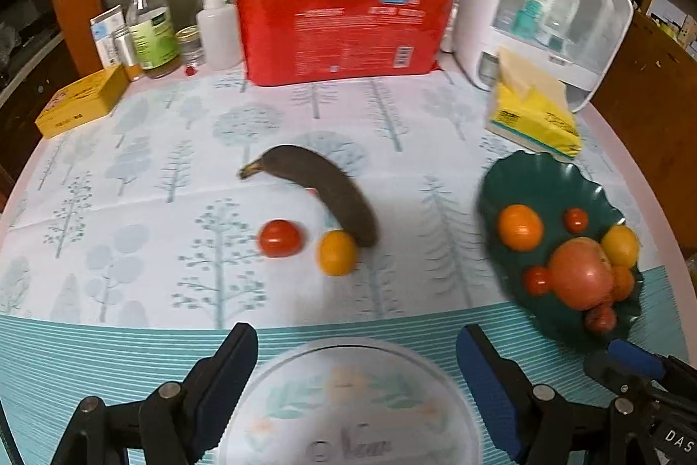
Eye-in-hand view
Width of the small orange please.
Answer: 3.2 cm
Do you think the small orange or the tree-print tablecloth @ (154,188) is closer to the camera?
Answer: the small orange
Checking: how far is the tomato @ (281,239) from the dark banana @ (328,194)?
Answer: 5.7 cm
I want to know how far the dark banana is from the camera.
Answer: 26.1 cm
